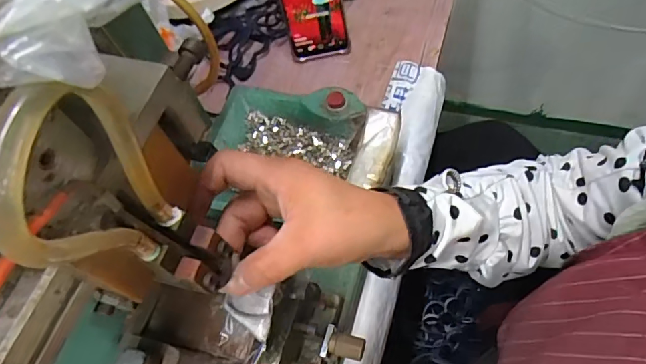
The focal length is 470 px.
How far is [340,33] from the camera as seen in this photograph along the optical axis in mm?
615

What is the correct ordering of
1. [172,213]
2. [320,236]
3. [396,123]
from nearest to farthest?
[172,213]
[320,236]
[396,123]

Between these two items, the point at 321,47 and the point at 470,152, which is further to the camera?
the point at 470,152

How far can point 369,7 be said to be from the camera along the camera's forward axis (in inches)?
26.48

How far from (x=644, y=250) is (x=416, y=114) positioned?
348mm

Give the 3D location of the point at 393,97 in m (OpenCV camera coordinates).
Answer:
(0.090, -0.107, 0.584)

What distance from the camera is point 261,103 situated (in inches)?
20.54

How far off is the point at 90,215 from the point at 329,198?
0.395 feet

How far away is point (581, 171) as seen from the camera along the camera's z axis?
33.2 centimetres

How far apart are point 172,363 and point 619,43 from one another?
1.173m

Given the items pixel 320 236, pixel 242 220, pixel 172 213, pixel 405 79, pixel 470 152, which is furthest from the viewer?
pixel 470 152

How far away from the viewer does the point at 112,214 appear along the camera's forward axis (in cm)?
19.1

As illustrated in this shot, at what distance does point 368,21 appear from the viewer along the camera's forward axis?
0.661 m

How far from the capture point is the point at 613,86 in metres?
1.150

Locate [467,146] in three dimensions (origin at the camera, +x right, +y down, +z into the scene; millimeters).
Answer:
(218, -54, 684)

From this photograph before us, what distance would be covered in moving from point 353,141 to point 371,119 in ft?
0.099

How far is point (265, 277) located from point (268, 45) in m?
0.468

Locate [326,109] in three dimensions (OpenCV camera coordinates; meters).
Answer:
(0.005, -0.076, 0.492)

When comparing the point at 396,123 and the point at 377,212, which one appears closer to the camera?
the point at 377,212

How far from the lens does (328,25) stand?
609mm

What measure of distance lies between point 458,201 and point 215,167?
15.2cm

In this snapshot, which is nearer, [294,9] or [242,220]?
[242,220]

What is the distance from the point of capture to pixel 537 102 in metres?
1.299
